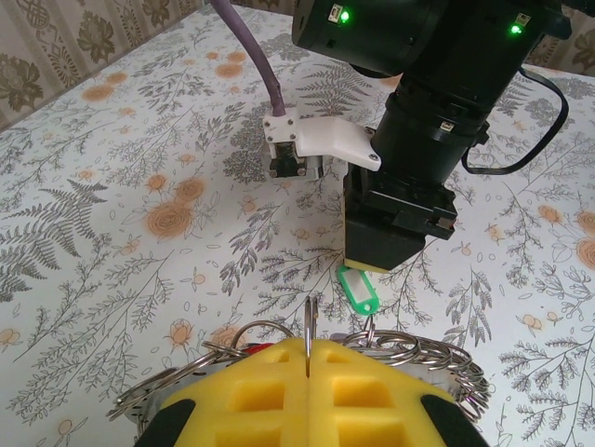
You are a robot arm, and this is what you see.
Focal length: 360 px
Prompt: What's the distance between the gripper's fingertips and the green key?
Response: 0.210 m.

